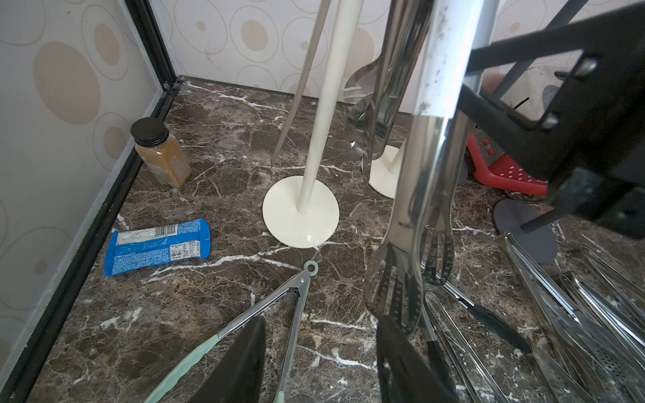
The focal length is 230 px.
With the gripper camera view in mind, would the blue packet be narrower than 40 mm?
no

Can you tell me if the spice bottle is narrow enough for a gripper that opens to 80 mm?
yes

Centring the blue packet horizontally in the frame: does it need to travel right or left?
right

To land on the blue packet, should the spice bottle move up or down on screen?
down

